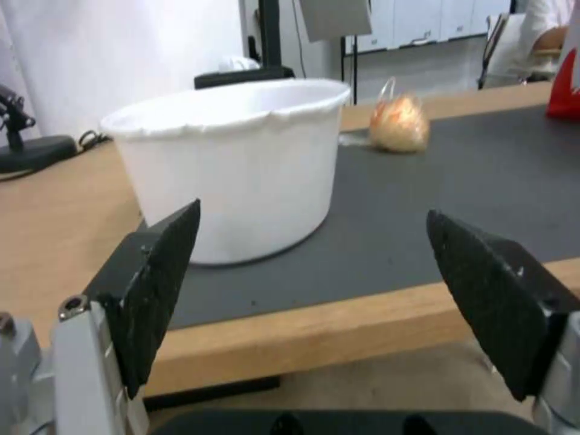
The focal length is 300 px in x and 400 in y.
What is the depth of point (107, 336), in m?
0.07
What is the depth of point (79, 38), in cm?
68.8
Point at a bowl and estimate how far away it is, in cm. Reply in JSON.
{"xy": [236, 170], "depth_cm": 20.8}
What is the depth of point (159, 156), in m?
0.20
